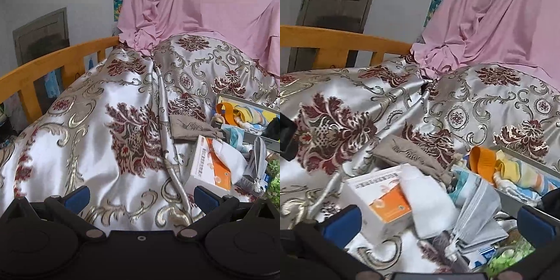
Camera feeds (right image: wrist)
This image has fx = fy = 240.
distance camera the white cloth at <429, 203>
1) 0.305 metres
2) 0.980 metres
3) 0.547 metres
1) 0.305 metres

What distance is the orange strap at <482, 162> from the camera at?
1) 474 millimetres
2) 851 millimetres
1) 474 millimetres

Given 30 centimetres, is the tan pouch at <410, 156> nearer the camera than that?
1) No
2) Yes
1) No

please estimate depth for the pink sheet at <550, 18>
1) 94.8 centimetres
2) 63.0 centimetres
1) 94.8 centimetres

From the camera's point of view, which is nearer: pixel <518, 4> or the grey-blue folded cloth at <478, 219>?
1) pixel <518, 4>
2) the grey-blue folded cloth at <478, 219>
2) the grey-blue folded cloth at <478, 219>

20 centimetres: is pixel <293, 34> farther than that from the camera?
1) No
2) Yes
2) Yes

